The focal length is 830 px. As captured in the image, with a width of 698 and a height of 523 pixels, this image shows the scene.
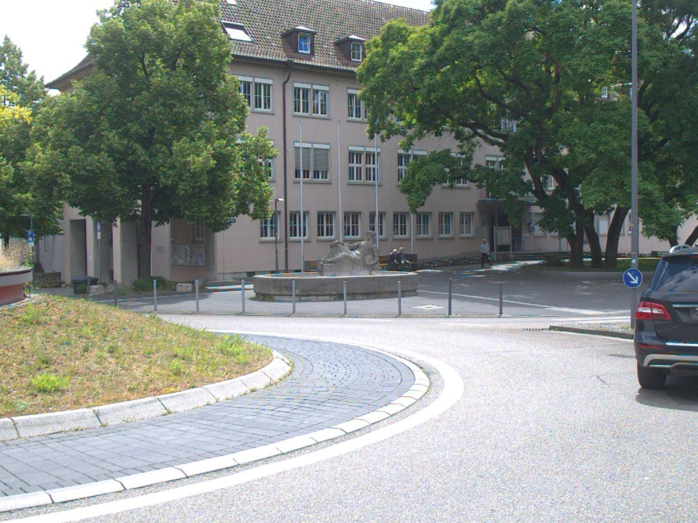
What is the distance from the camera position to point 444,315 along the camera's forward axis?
24.0m

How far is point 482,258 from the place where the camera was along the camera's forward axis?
5183cm

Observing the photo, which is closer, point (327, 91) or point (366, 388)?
point (366, 388)

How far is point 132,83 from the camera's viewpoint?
3421cm

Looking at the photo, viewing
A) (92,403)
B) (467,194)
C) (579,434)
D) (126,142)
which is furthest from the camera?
(467,194)

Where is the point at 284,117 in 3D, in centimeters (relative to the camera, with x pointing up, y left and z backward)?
(775, 363, -4715)

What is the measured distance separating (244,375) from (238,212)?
27.4 m

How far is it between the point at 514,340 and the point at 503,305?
7.55 meters

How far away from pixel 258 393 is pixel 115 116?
26.0m

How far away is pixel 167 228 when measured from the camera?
142 ft

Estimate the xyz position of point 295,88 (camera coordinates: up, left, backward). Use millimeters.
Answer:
(9439, 3033, -47473)

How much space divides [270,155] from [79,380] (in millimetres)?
29826

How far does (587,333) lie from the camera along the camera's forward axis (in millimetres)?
17821

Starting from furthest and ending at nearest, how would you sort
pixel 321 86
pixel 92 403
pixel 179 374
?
pixel 321 86 > pixel 179 374 > pixel 92 403

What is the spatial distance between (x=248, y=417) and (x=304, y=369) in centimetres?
369

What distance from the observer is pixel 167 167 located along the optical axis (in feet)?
106

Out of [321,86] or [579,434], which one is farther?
[321,86]

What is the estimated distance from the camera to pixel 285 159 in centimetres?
4718

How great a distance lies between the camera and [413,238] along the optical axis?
47851 mm

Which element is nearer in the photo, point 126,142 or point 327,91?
point 126,142

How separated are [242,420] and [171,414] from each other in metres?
0.82

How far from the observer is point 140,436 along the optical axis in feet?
24.3

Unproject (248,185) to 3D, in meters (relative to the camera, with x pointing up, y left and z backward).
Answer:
(3.35, 4.61, -38.49)
